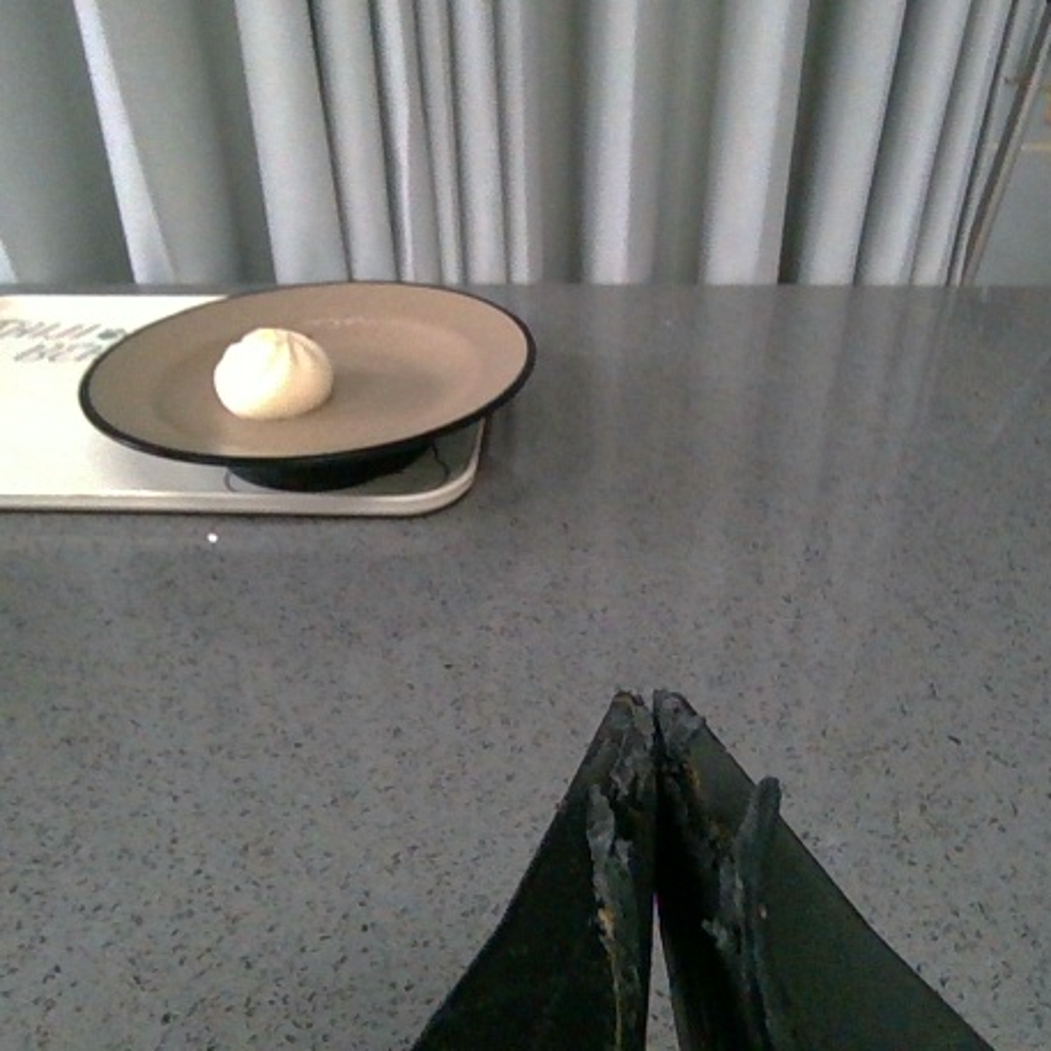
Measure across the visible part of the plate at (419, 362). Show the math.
Actual size ≈ 21.7 cm
Edge pixels: (80, 386), (528, 368)
Apparent size = √((528 − 80)² + (386 − 368)²) = 448 px
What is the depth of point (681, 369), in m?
0.595
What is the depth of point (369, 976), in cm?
24.0
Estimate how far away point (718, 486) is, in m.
0.464
